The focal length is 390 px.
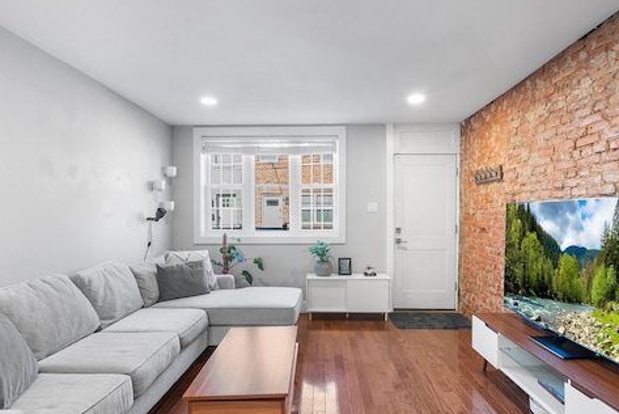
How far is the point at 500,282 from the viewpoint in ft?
12.4

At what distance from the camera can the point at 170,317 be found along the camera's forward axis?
124 inches

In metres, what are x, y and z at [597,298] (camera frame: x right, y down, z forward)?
(1.57, 0.50, 2.07)

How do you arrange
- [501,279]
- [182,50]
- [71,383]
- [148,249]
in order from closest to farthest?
[71,383] → [182,50] → [501,279] → [148,249]

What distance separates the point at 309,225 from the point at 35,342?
3.46 metres

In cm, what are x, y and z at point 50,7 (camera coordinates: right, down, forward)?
(-147, -113, 228)

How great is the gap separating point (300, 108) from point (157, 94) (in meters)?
1.46

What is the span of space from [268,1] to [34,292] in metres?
2.25

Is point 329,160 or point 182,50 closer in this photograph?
point 182,50

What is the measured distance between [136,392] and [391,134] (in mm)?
4055

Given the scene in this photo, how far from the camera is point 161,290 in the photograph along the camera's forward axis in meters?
3.80

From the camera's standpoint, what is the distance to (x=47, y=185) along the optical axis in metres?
2.92

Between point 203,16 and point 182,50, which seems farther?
point 182,50

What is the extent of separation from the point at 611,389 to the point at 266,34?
8.99 feet

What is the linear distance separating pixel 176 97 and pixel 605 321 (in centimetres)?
391

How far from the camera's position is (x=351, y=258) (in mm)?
5084

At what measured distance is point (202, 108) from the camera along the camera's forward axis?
14.3 ft

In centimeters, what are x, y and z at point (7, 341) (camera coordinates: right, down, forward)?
(-147, 65, 189)

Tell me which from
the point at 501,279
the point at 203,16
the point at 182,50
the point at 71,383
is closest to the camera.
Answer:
the point at 71,383

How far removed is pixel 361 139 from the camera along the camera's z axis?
510 centimetres

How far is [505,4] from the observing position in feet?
7.13

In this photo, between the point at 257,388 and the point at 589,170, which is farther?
the point at 589,170

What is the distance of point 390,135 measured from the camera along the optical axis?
16.6 feet
